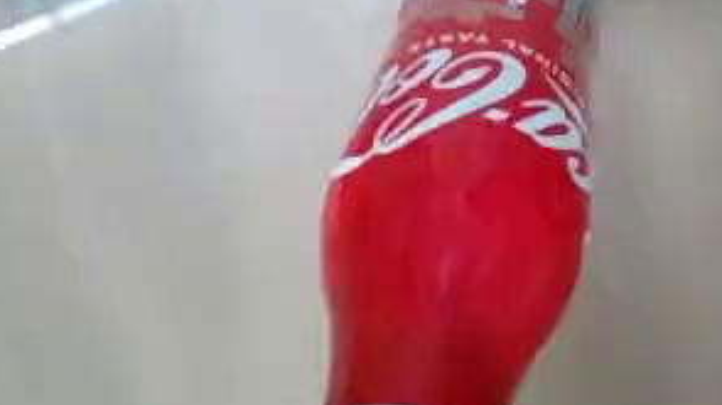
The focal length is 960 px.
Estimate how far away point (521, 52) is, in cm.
19.2
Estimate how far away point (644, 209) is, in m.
0.349
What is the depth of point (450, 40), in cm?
19.5
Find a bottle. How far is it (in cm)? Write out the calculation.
Location: (453, 227)
Opposite edges: (322, 263), (570, 294)
Size in the image = √((570 − 322)² + (294 − 263)²) = 250 px
Physical size ≈ 4.4 cm
Distance = focal length × physical size ÷ size in the image = 960 × 4.4 ÷ 250 = 16.9 cm
